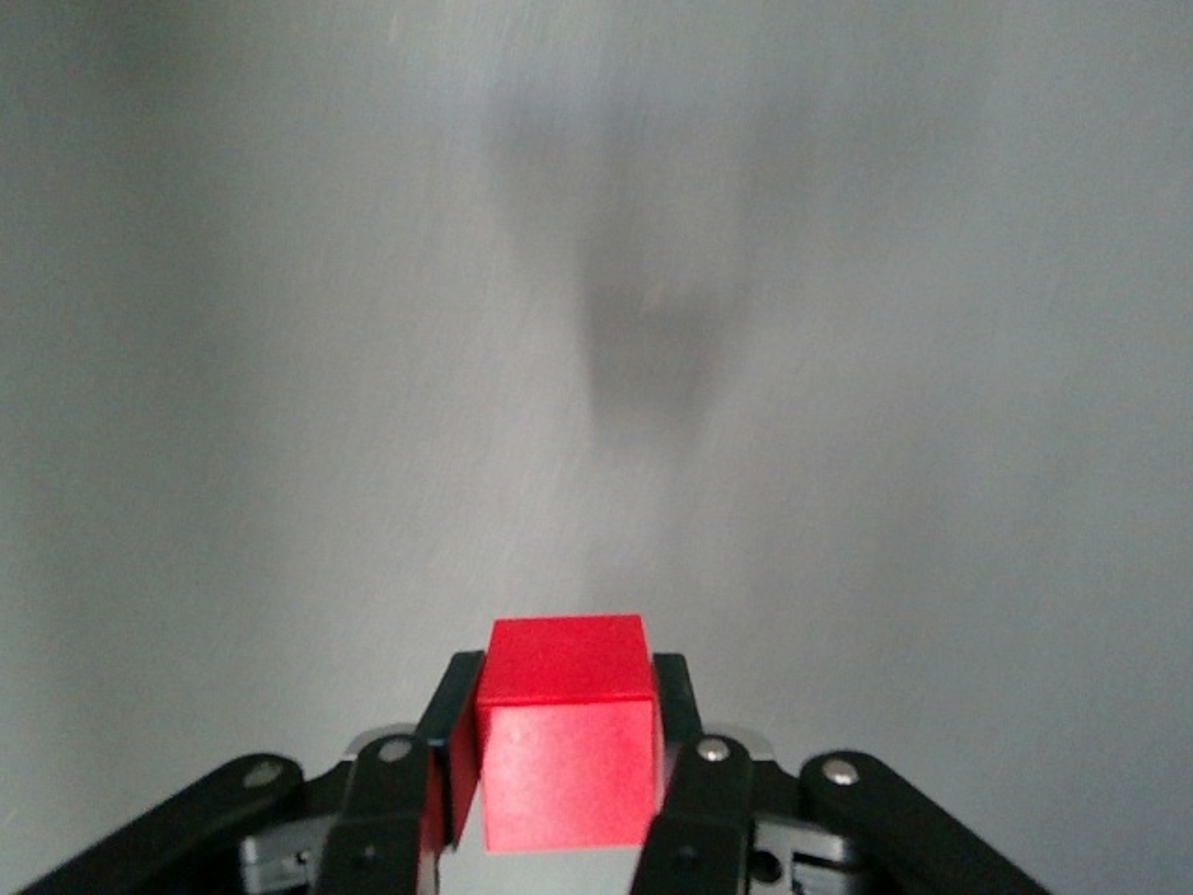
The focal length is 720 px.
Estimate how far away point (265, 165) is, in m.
0.223
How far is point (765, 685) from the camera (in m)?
0.277
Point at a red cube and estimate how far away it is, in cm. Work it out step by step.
Pixel: (565, 746)
Edge pixels: (564, 618), (575, 849)
Size in pixels = √((575 - 564)² + (849 - 618)²) = 231 px
Actual size ≈ 4.5 cm
Depth = focal length · actual size / size in pixels = 720 · 4.5 / 231 = 14.0 cm
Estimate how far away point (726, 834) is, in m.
0.089
